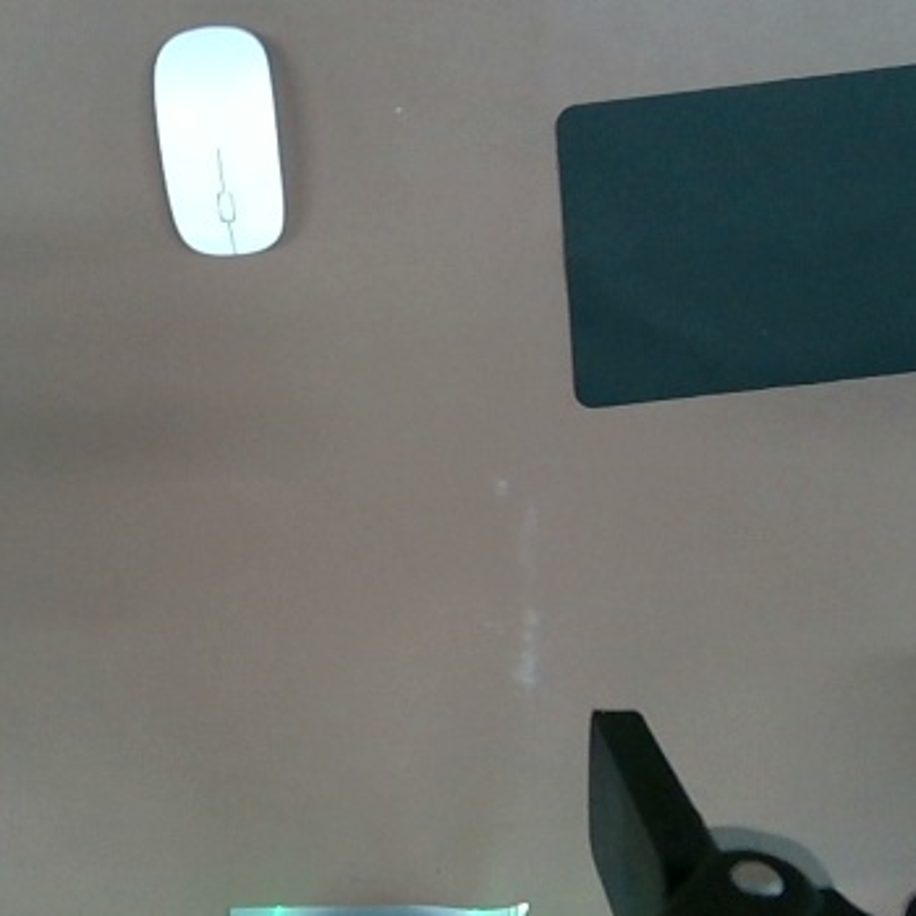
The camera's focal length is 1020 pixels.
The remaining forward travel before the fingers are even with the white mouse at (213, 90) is 355 mm.
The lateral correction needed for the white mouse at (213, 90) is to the left.
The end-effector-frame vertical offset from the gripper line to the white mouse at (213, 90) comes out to 160 mm up.
